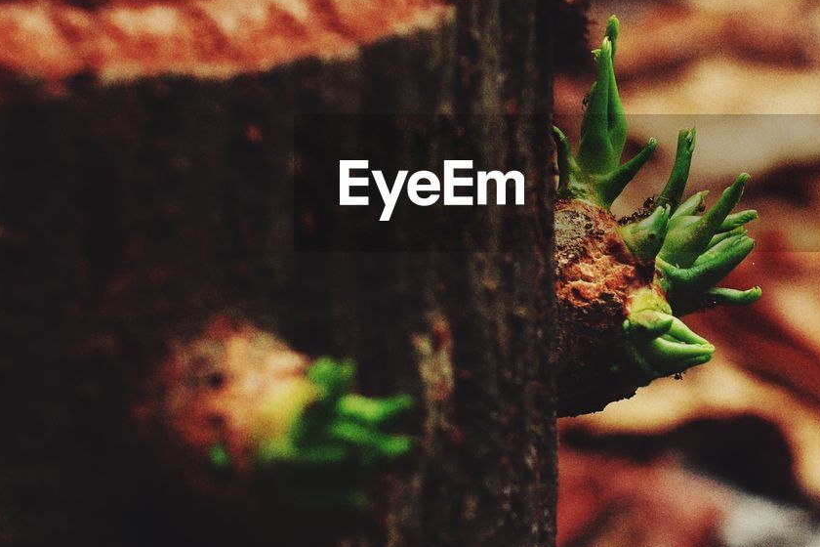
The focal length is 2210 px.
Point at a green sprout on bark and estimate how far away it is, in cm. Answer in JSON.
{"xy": [655, 232], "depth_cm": 26.0}
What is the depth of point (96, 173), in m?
0.210
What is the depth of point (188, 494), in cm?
21.2
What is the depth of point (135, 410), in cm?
21.3
